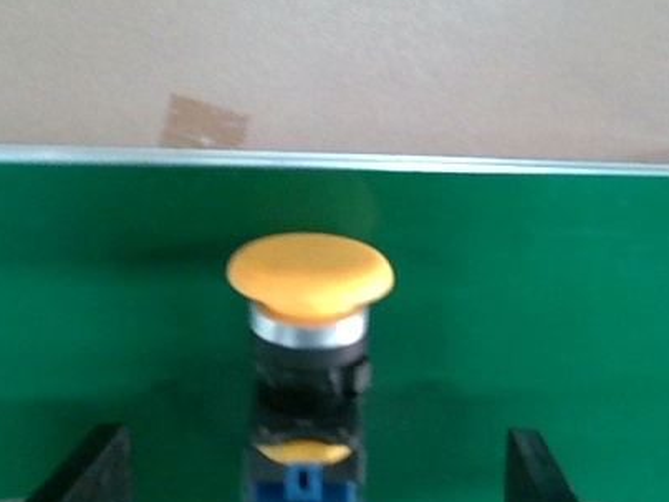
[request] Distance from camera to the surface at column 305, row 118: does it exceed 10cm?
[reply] yes
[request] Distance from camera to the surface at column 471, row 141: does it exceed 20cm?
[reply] yes
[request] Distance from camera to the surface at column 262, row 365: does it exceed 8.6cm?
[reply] yes
